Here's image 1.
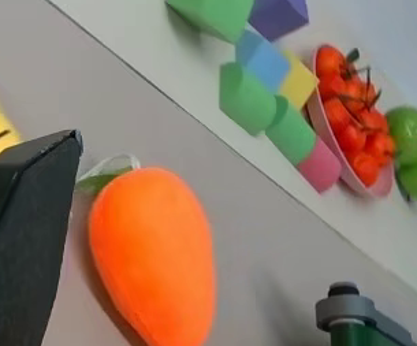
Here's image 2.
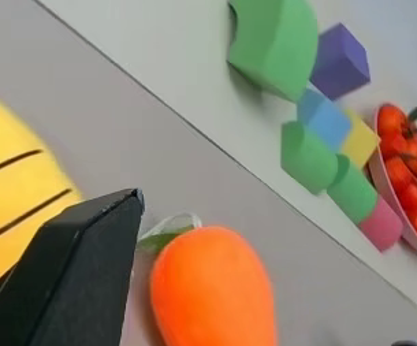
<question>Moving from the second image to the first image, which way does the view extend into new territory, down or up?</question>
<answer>Down</answer>
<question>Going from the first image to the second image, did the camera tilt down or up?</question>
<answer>Up</answer>
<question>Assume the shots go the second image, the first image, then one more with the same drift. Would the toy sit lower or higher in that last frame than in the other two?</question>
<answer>Higher</answer>
